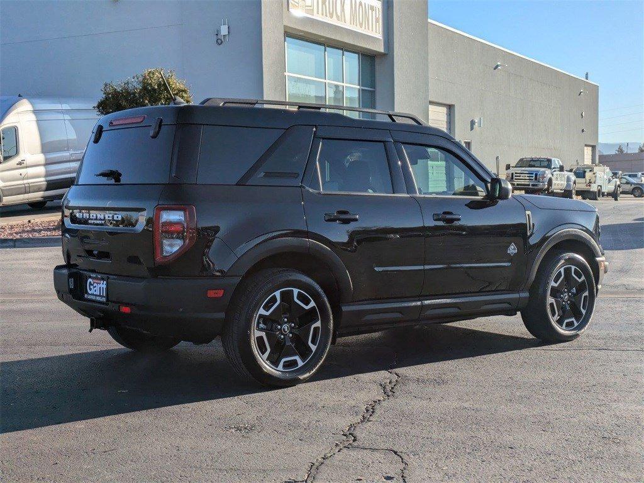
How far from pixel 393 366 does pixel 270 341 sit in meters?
1.21

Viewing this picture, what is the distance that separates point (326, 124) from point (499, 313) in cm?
228

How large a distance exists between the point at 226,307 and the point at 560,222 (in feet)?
11.1

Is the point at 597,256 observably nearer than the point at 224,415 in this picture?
No

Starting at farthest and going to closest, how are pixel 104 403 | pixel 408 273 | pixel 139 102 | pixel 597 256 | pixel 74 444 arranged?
1. pixel 139 102
2. pixel 597 256
3. pixel 408 273
4. pixel 104 403
5. pixel 74 444

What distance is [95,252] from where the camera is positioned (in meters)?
5.46

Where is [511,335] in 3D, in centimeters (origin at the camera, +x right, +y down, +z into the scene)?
(183, 91, 733)

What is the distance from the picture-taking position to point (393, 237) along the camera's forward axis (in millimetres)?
5840

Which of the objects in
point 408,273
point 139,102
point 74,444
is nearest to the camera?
point 74,444

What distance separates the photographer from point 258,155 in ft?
17.8

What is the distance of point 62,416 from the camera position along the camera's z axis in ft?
15.6

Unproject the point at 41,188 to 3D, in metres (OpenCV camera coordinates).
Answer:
(-7.59, -1.44, 20.53)

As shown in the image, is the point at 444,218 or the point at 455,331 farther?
the point at 455,331

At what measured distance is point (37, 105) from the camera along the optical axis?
20.6 meters

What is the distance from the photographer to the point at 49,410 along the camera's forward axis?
4.88m

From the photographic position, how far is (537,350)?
6.64 metres

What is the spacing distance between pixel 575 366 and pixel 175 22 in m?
19.6

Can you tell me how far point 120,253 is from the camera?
5.20m

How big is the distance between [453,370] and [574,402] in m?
1.09

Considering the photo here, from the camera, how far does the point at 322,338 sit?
5535mm

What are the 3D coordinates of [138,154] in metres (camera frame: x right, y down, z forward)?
(-1.31, -0.62, 5.41)

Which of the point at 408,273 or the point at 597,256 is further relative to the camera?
the point at 597,256

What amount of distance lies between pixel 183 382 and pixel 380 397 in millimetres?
1471
